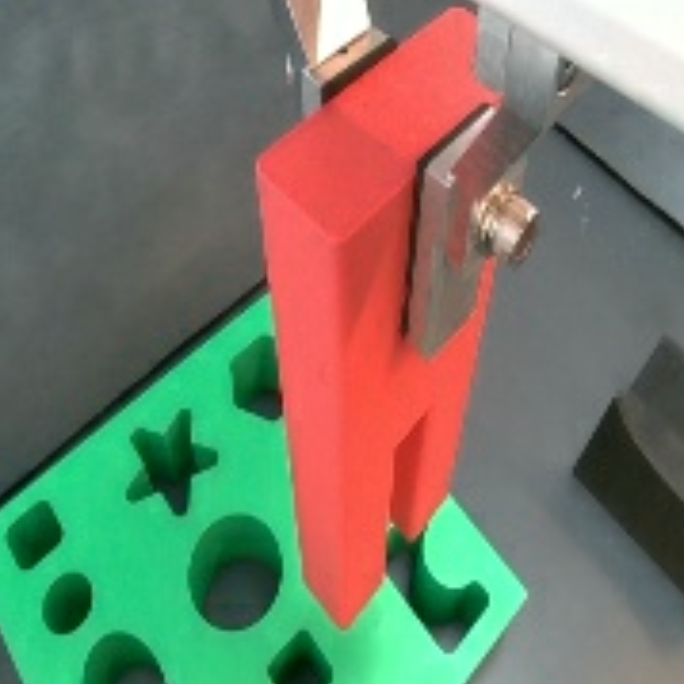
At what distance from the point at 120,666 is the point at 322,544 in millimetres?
212

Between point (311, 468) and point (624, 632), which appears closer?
point (311, 468)

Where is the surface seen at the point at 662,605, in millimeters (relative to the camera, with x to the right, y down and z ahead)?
(215, 132, 386)

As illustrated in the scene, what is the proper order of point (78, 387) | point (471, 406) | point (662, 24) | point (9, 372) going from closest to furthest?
1. point (662, 24)
2. point (9, 372)
3. point (78, 387)
4. point (471, 406)

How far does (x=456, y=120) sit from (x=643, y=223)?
1.638ft

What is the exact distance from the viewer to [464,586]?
33.8 cm

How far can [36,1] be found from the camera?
1.262 feet

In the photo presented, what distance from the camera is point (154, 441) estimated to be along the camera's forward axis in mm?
380

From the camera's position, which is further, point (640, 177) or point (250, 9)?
point (640, 177)

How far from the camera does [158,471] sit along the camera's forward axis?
0.40 m

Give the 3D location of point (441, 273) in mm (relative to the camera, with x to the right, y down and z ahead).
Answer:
(22, -11, 132)

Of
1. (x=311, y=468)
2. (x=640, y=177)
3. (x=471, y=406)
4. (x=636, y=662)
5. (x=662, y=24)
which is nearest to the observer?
(x=662, y=24)

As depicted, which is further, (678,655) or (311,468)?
(678,655)

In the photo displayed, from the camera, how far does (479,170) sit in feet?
0.39

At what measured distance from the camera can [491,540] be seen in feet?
1.32

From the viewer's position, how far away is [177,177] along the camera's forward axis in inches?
17.57

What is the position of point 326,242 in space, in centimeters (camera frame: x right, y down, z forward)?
(-0.3, -1.4, 11.5)

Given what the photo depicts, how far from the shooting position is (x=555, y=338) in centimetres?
48.8

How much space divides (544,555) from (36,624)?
315 millimetres

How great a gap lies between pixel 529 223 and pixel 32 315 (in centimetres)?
37.1

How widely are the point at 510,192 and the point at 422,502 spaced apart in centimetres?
13.3

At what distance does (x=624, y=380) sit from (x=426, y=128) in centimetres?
40.4

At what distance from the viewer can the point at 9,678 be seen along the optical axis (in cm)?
34.8
